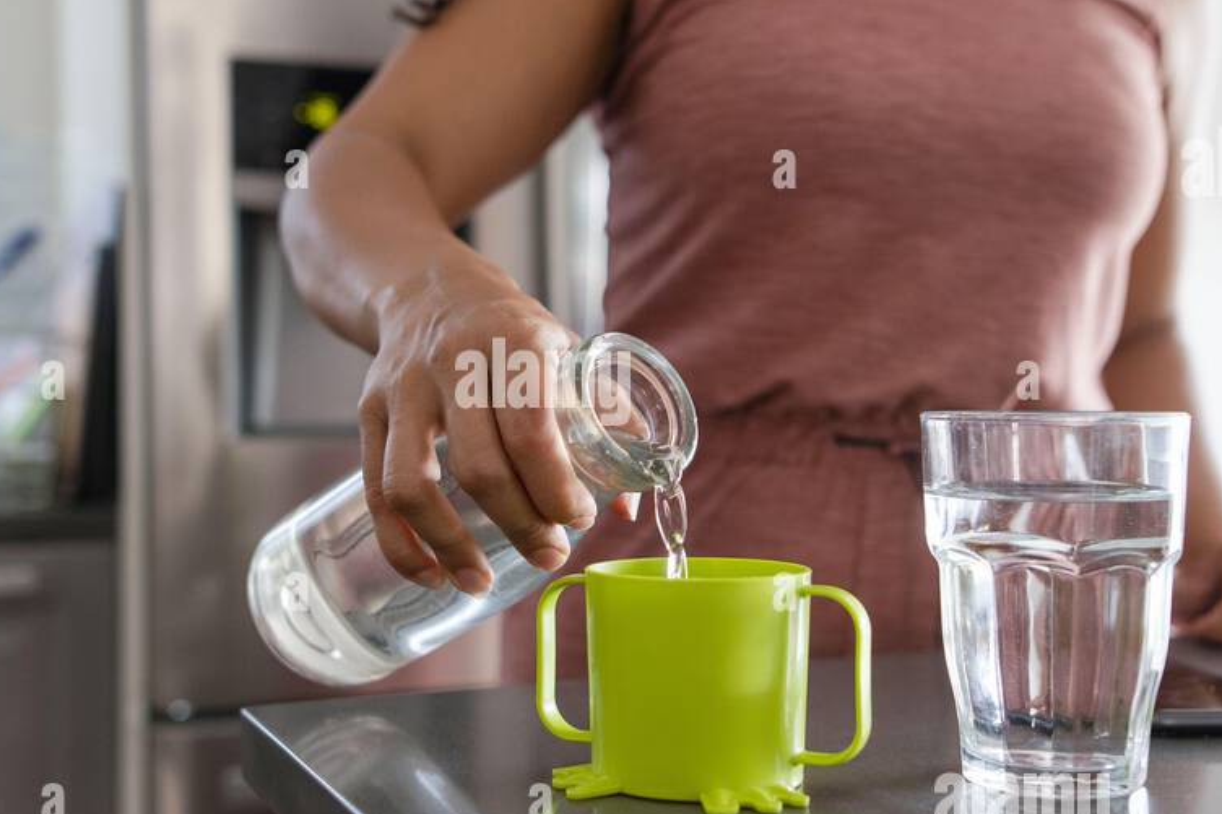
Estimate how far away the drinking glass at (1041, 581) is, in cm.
61.0
